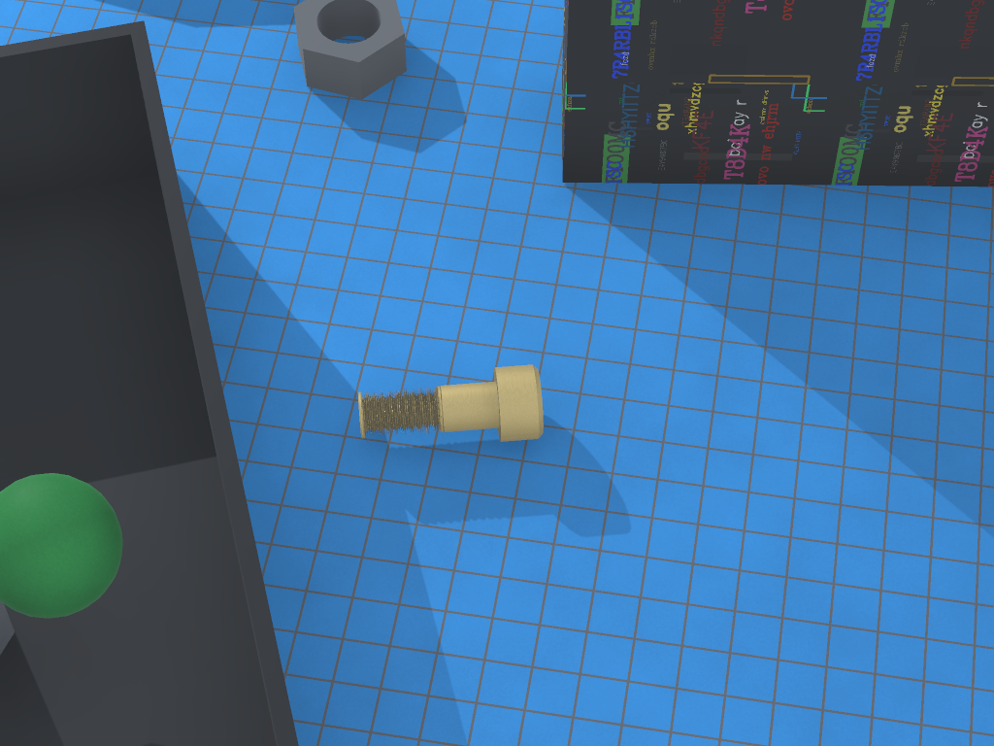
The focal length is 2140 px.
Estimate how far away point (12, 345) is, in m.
0.735
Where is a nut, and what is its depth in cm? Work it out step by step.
Position in the image: (352, 59)
Opposite edges: (299, 50), (405, 50)
Size in the image = 405 - 299 = 106 px
Physical size ~ 4.0 cm
Distance = focal length * physical size / size in the image = 2140 * 4.0 / 106 = 80.8 cm
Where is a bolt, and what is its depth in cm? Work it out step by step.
Position in the image: (464, 407)
Opposite edges: (359, 415), (542, 401)
Size in the image = sqrt((542 - 359)**2 + (415 - 401)**2) = 184 px
Physical size ~ 6.0 cm
Distance = focal length * physical size / size in the image = 2140 * 6.0 / 184 = 69.8 cm
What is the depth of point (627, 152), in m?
0.766
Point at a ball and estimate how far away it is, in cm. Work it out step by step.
Position in the image: (55, 545)
Opposite edges: (61, 474), (61, 616)
Size in the image = 616 - 474 = 142 px
Physical size ~ 4.1 cm
Distance = focal length * physical size / size in the image = 2140 * 4.1 / 142 = 61.8 cm
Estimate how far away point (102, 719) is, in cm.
65.2
